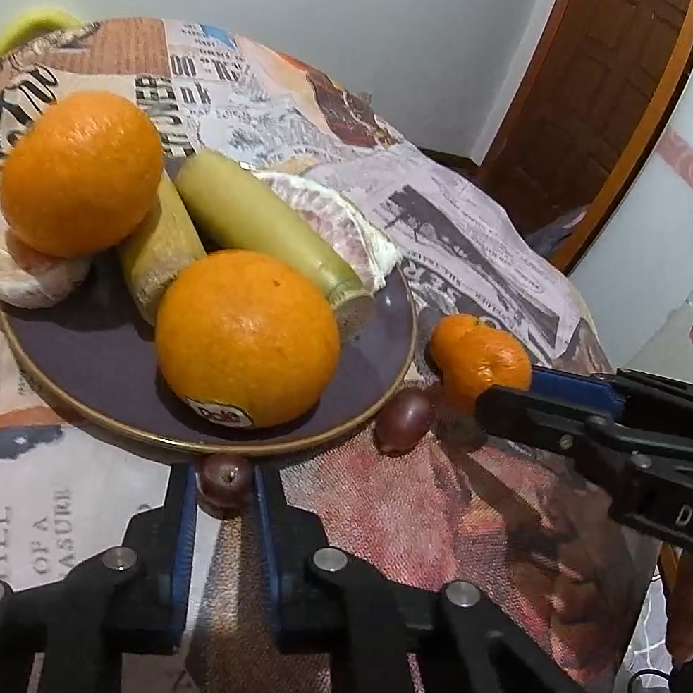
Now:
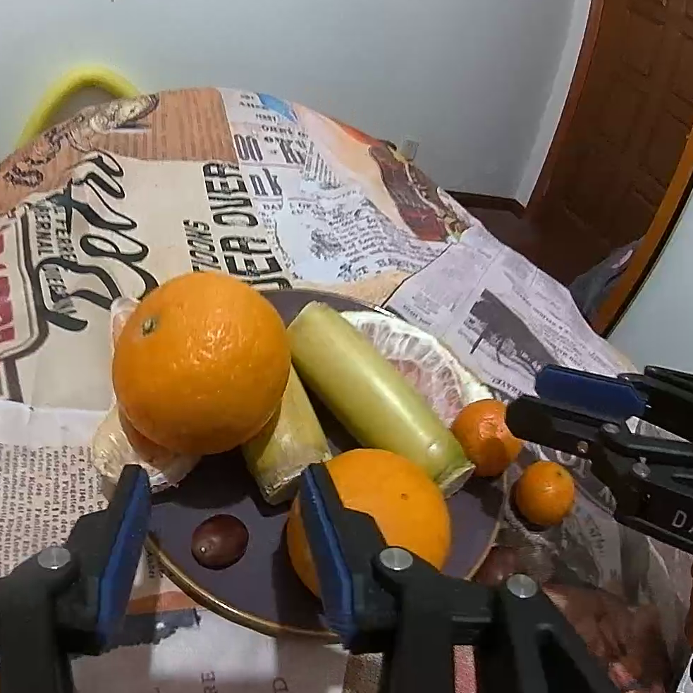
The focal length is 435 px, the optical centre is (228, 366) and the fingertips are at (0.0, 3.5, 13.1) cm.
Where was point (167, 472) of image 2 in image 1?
[42, 281]
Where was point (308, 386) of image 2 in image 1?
[196, 219]
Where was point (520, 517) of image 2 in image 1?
[438, 372]
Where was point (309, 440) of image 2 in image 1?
[184, 248]
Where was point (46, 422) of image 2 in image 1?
out of view
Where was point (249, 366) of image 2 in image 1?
[113, 149]
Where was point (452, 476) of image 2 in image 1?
[344, 297]
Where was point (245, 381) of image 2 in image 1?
[108, 164]
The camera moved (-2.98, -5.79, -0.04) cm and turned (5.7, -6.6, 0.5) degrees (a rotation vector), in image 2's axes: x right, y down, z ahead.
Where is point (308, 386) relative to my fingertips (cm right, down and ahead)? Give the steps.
Same point in image 1: (196, 219)
Lens distortion: small
Without the rotation = (196, 219) rotated by (-5.7, 6.6, -0.5) degrees = (245, 266)
Shift in y = 266 - 386 = -120 px
Pixels from centre = 266 - 366 = -100 px
Depth = (focal length * move down - pixels from centre * move ahead) / shift = (435 * (-5.79) - (-100) * (-0.04)) / (-120) = (-2518.65 - 4) / (-120) = -2522.65 / (-120) = 21.0 cm
Right of the camera = (x - centre x) * depth / focal length = (308 - 228) * 21.0 / 435 = 3.9 cm
Down from the camera = (y - centre y) * depth / focal length = (386 - 366) * 21.0 / 435 = 1.0 cm
Offset = (right, down, depth) - fingertips = (3.9, 1.0, 21.0) - (0.0, 3.5, 13.1) = (3.9, -2.5, 7.9) cm
Between the fingers? no
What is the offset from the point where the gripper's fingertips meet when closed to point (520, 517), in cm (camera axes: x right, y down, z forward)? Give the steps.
Same point in image 1: (438, 372)
Lens distortion: too large to triangulate
Depth by eye ≈ 17.6 cm
Right of the camera ≈ 15.0 cm
Down from the camera ≈ 7.7 cm
Offset = (right, down, depth) - fingertips = (15.0, 7.7, 17.6) - (0.0, 3.5, 13.1) = (15.0, 4.2, 4.5) cm
Between the fingers? no
